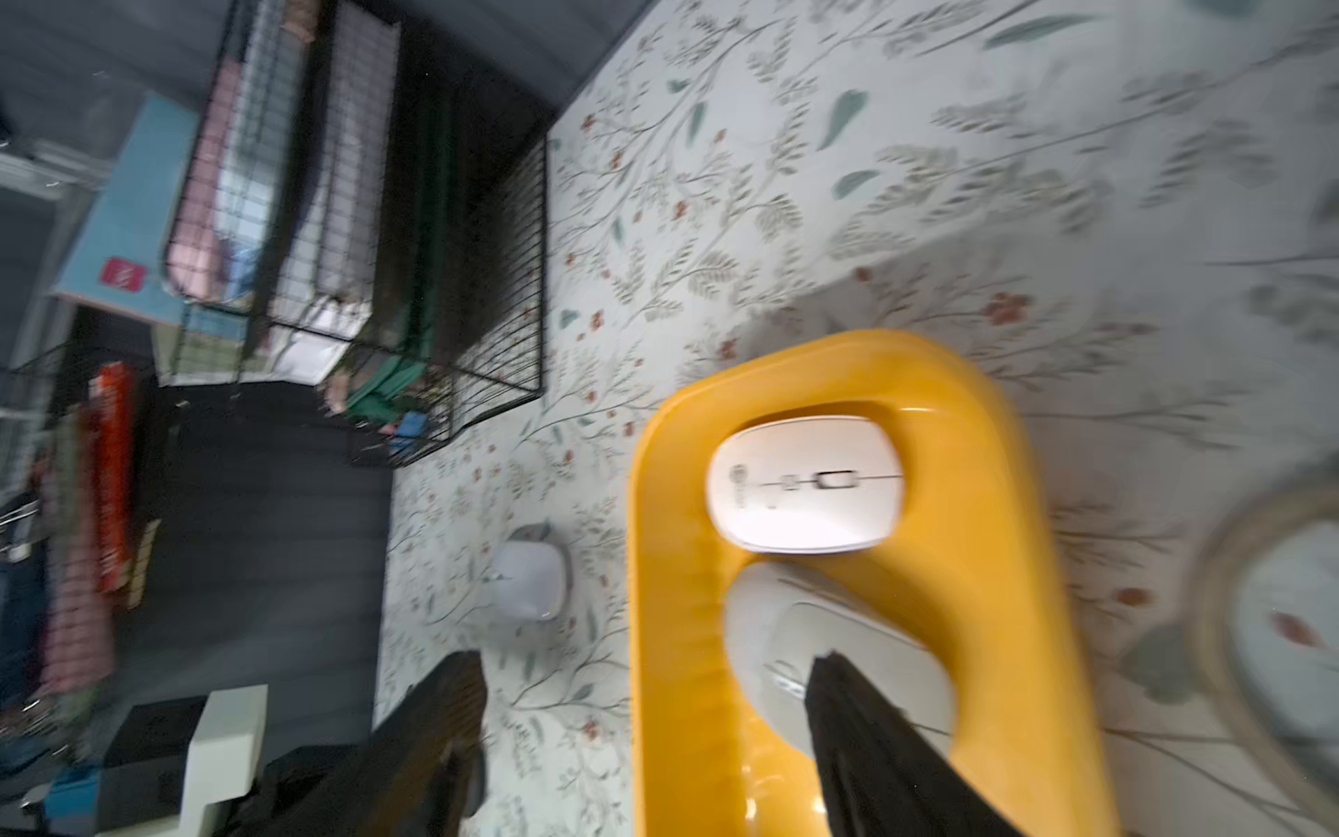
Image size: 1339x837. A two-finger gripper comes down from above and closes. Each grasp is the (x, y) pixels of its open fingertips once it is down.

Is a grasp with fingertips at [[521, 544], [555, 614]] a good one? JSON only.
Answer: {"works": false, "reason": "too_narrow"}

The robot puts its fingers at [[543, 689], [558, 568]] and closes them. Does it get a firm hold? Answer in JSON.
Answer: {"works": false, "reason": "finger_hits_object"}

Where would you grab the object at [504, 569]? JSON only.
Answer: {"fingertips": [[534, 630], [538, 528]]}

